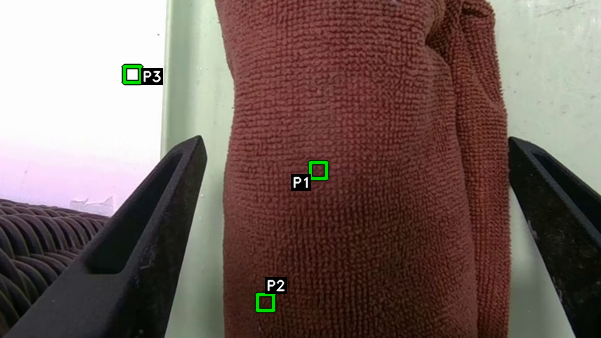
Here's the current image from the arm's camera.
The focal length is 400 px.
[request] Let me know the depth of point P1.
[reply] 8.1 centimeters
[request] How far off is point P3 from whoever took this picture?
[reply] 19.4 centimeters
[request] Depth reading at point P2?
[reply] 9.2 centimeters
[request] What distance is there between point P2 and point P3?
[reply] 14.6 centimeters
